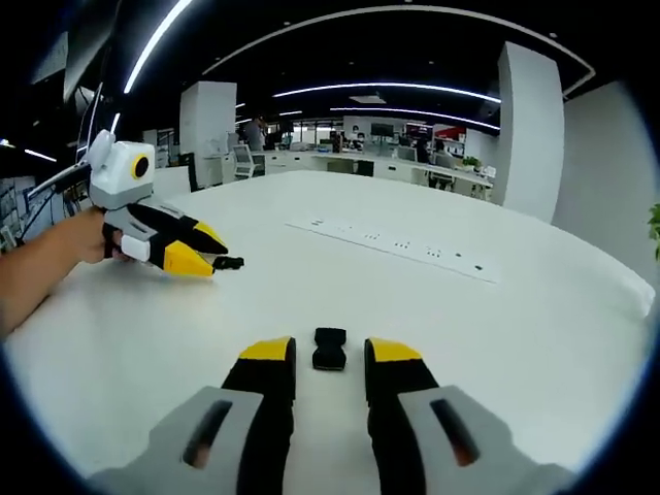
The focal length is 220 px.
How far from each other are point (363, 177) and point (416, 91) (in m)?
4.904

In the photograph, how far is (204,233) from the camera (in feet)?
0.685

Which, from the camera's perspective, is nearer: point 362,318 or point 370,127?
point 362,318

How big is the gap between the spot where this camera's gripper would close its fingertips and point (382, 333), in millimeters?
29

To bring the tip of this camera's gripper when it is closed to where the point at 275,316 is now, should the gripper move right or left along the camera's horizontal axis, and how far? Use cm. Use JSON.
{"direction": "left", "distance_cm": 5.0}

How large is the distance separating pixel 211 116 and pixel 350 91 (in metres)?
3.210

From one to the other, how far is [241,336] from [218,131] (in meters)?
5.023

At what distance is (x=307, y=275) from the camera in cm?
20.1

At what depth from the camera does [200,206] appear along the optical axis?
409 millimetres

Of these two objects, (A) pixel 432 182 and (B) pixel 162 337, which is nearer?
(B) pixel 162 337

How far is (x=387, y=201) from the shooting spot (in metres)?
0.469

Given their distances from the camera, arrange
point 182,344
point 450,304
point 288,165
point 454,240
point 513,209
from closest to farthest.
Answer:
point 182,344 < point 450,304 < point 454,240 < point 513,209 < point 288,165

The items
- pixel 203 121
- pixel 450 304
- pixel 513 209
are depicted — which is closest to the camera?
pixel 450 304

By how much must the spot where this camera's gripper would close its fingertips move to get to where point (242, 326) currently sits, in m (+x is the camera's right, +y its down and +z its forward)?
(-0.073, 0.003, 0.011)

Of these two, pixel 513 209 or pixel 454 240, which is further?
pixel 513 209

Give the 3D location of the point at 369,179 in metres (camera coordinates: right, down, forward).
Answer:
(0.148, -0.237, 0.752)

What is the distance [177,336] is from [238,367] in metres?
0.087

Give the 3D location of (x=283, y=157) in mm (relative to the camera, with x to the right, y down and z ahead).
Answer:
(-601, -1157, 2644)

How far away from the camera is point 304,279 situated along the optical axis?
0.641 ft

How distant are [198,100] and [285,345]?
5.082 metres

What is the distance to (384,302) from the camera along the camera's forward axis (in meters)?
0.168

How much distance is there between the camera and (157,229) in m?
0.189

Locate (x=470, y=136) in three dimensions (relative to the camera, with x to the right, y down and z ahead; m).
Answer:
(3.629, -2.785, 4.160)

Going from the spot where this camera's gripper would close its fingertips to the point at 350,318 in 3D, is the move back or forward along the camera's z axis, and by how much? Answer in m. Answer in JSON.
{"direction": "forward", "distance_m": 0.025}

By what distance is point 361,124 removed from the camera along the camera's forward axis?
14.805ft

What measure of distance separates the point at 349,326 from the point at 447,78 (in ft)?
15.702

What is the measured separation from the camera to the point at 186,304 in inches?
5.91
